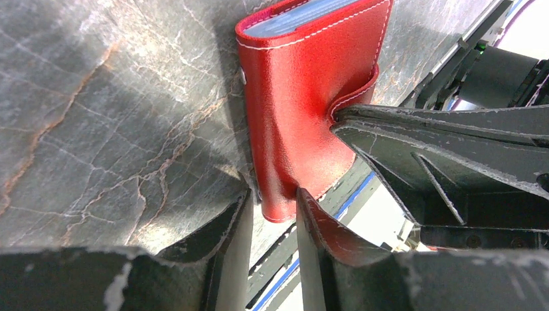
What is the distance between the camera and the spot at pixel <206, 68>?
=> Approx. 9.4 centimeters.
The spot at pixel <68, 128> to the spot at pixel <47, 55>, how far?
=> Approx. 1.9 centimeters.
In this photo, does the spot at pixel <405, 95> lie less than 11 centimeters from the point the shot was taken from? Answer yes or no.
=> No.
